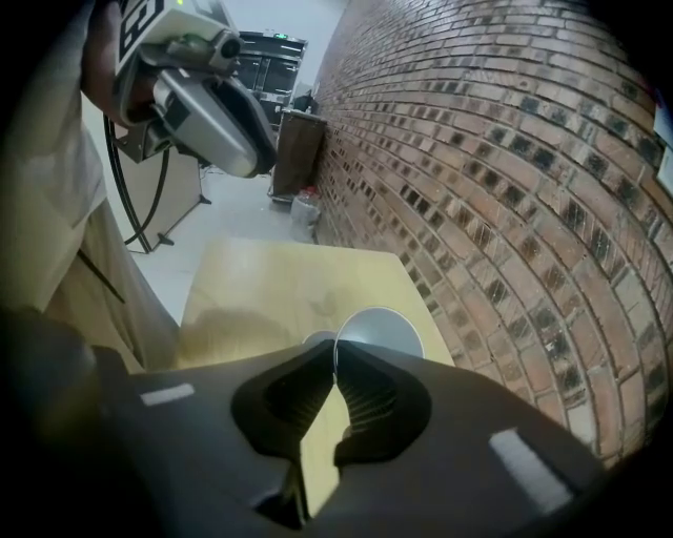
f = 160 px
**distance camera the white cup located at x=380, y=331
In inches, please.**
5.3

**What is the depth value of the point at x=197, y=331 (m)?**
0.213

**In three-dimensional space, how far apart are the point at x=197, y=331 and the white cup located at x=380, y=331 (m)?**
0.302

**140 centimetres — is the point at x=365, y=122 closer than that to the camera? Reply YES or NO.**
YES.

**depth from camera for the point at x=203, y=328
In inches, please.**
8.7

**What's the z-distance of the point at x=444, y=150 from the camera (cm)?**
37.6

